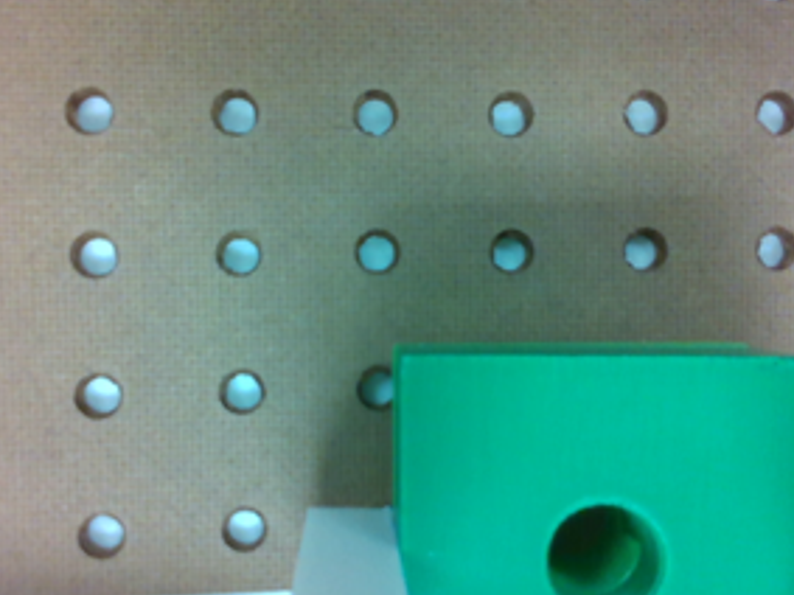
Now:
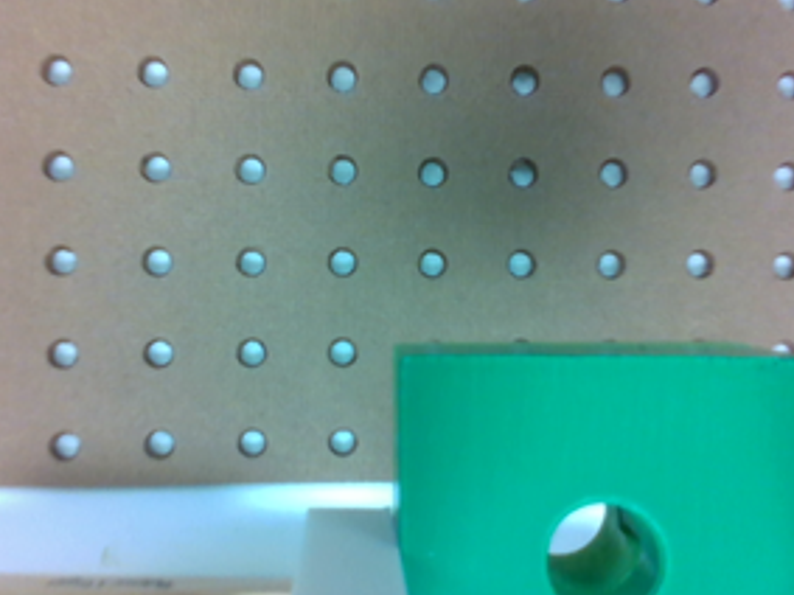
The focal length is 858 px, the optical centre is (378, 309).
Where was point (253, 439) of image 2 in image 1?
[246, 523]
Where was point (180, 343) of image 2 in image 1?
[133, 380]
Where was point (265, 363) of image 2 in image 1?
[262, 407]
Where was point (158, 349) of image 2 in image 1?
[98, 389]
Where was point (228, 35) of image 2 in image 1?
out of view
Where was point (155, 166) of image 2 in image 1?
[89, 110]
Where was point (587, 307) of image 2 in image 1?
[746, 312]
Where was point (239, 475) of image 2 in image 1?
[225, 580]
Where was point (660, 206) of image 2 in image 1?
out of view
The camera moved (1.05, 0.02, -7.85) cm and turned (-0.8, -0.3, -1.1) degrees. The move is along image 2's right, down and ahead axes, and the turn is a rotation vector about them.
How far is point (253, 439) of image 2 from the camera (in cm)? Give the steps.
Match in image 1: (246, 523)
Lens distortion: small
Without the rotation = (246, 523) rotated by (0.8, 0.3, 1.1) degrees = (247, 508)
Disparity in y = 508 - 439 = 69 px
Pixels from centre = 508 - 309 = 199 px
Depth = (focal length · move down - pixels from centre · move ahead) / disparity = (858 · 0.02 - 199 · (-7.85)) / 69 = (17.16 - (-1562.15)) / 69 = 1579.31 / 69 = 22.9 cm
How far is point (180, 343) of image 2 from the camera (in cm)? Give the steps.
Match in image 1: (133, 380)
Lens distortion: small
Without the rotation = (133, 380) rotated by (0.8, 0.3, 1.1) degrees = (137, 363)
Disparity in x = 137 - 180 = -43 px
Pixels from centre = 137 - 378 = -241 px
Depth = (focal length · move right - pixels from centre · move ahead) / disparity = (858 · 1.05 - (-241) · (-7.85)) / (-43) = (900.9 - 1891.85) / (-43) = -990.95 / (-43) = 23.0 cm
